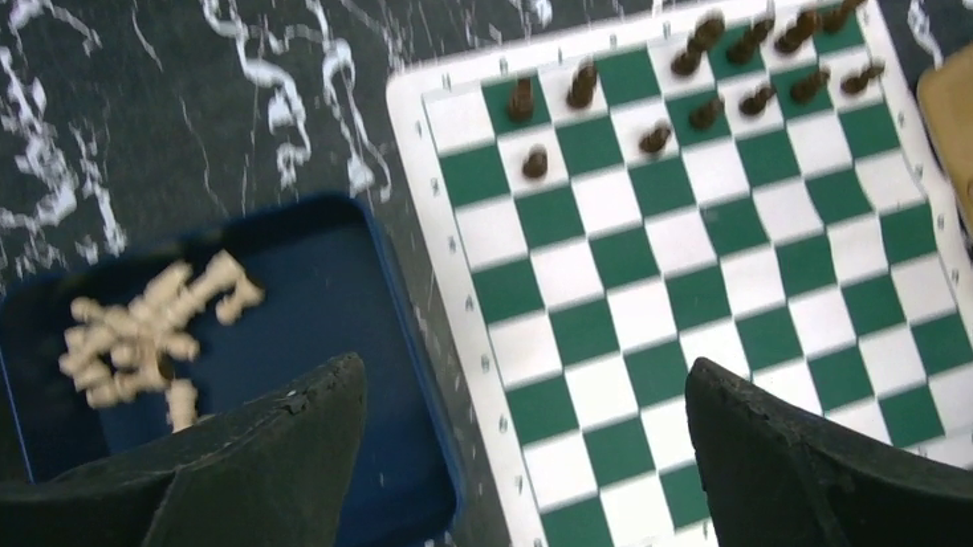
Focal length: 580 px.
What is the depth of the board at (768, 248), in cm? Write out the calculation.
Actual size ≈ 33.6 cm
Opposite edges: (458, 349), (951, 190)
Size in pixels = √((951 − 458)² + (349 − 190)²) = 518 px
Depth = focal length × actual size / size in pixels = 580 × 33.6 / 518 = 37.6 cm
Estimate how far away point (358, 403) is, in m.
0.143
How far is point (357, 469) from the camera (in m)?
0.326
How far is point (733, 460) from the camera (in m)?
0.112
